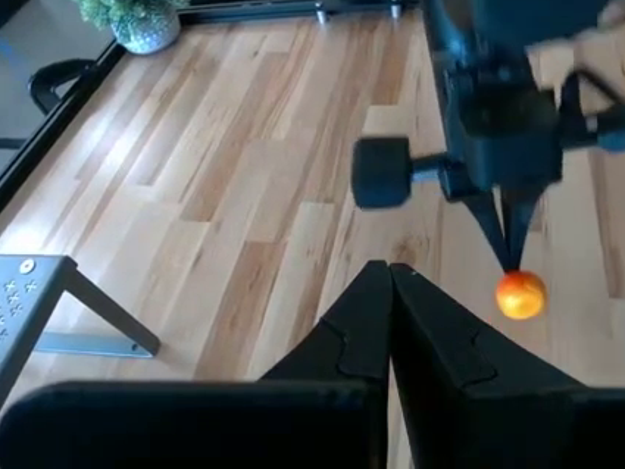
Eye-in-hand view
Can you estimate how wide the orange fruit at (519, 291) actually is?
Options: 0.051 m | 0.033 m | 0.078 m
0.033 m

